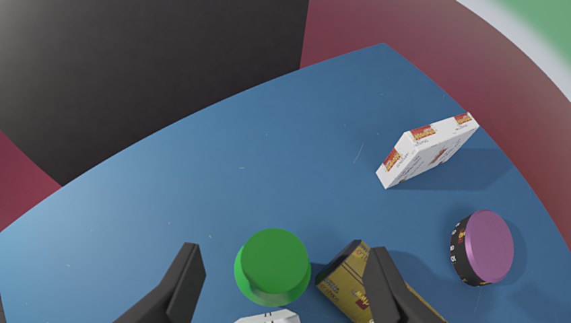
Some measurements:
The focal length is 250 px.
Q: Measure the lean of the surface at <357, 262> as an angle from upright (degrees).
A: 85
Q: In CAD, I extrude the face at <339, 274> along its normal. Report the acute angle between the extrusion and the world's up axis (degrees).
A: 30
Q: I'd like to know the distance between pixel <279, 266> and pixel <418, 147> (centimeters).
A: 16
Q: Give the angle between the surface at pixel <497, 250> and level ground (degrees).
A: 0
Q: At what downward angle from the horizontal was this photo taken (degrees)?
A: 58
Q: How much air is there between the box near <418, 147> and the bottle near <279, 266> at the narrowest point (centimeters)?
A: 13
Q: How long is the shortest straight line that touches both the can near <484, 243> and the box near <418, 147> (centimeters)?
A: 8
